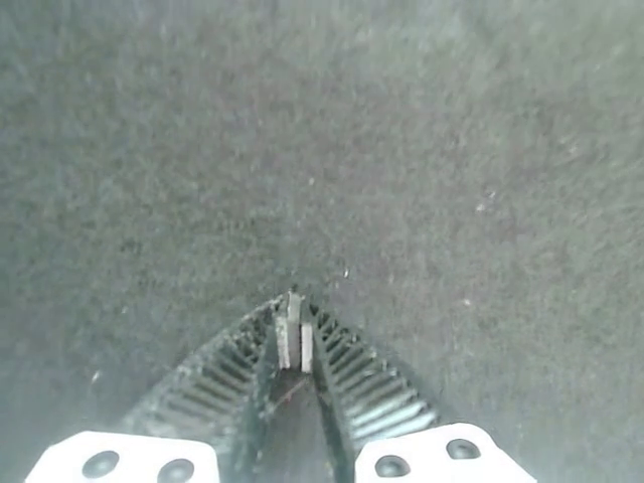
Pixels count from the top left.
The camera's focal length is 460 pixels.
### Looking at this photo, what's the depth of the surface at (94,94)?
About 11.5 cm.

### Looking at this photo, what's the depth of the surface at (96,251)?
About 12.1 cm.

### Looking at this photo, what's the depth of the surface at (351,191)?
About 12.4 cm.

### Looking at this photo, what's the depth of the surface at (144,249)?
About 12.2 cm.

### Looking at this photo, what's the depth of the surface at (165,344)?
About 12.6 cm.

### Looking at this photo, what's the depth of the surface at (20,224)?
About 11.8 cm.

